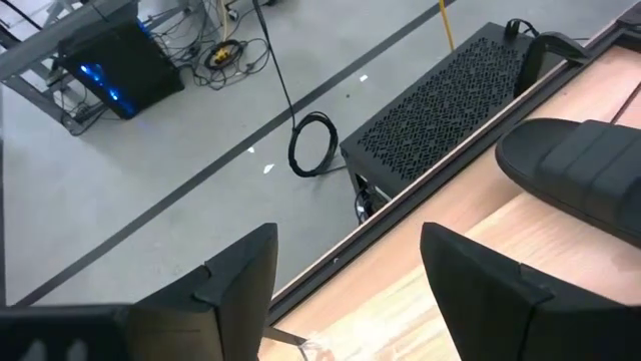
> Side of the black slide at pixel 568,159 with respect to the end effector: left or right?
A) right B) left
A
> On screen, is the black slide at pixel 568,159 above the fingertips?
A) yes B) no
A
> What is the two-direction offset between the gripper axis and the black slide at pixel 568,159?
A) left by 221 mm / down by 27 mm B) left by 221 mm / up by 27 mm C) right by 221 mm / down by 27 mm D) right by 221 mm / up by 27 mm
C
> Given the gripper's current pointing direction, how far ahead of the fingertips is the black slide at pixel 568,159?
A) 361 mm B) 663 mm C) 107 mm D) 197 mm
D
